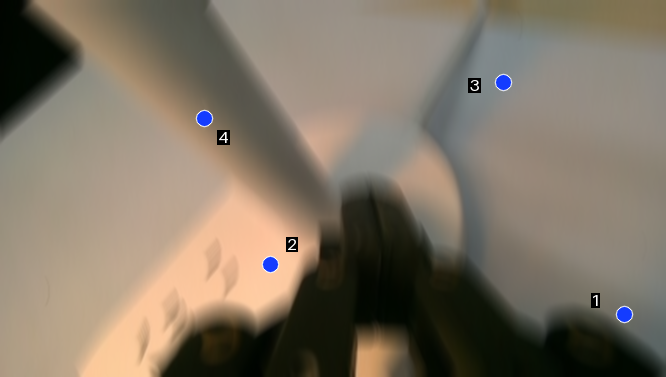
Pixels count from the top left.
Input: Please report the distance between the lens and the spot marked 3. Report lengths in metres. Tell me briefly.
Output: 0.167 meters, roughly.
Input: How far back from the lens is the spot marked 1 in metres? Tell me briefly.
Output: Approximately 0.108 meters.
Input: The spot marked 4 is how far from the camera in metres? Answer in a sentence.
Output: The depth is 0.072 meters.
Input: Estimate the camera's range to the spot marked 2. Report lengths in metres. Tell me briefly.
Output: 0.127 meters or so.
